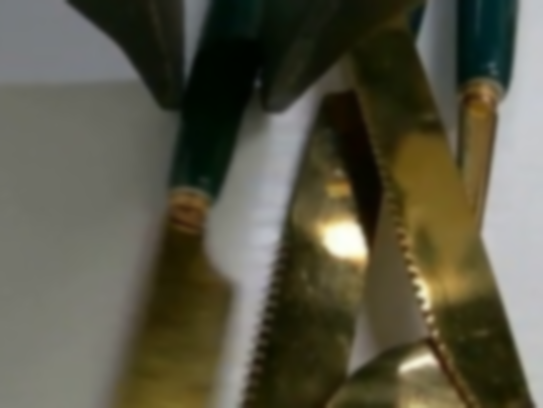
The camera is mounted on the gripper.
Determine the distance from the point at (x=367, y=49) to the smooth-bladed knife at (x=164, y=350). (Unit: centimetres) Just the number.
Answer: 7
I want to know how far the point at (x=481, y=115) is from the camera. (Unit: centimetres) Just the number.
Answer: 15
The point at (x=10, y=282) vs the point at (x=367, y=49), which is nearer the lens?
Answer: point at (x=10, y=282)
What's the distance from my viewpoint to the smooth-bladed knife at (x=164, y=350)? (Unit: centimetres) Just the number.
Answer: 12
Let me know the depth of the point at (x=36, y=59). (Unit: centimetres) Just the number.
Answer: 14
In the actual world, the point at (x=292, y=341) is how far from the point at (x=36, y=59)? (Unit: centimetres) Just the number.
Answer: 7
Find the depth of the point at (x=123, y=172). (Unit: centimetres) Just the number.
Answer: 14
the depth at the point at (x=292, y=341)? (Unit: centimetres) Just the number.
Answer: 12
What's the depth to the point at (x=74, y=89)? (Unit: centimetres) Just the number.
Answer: 14
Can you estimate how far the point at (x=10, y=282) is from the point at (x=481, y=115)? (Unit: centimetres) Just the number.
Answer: 10
